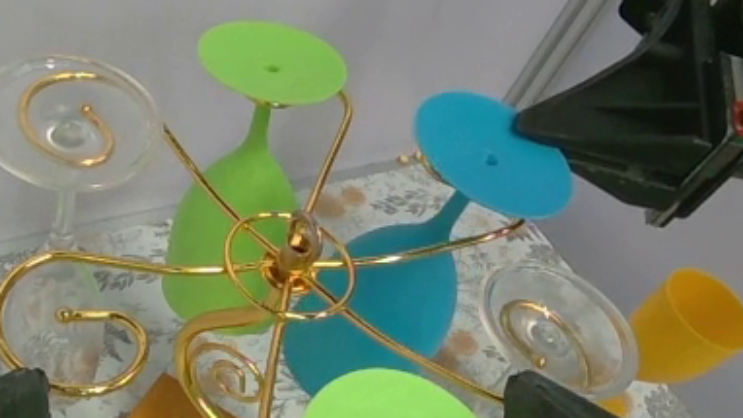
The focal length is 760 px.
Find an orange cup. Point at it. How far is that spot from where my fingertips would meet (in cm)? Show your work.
Where the fingertips would meet: at (271, 383), depth ≈ 14.9 cm
Orange cup: at (695, 323), depth ≈ 66.7 cm
Forward = object depth - fingertip depth = 66.7 - 14.9 = 51.8 cm
Right of the fingertips ≈ 36.3 cm
Down from the fingertips ≈ 1.2 cm
Total distance = sqrt(forward^2 + right^2 + down^2) = sqrt(51.8^2 + 36.3^2 + 1.2^2) = 63.3 cm
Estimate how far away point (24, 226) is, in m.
0.669
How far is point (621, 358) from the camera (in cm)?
30.2
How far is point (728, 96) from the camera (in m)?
0.320
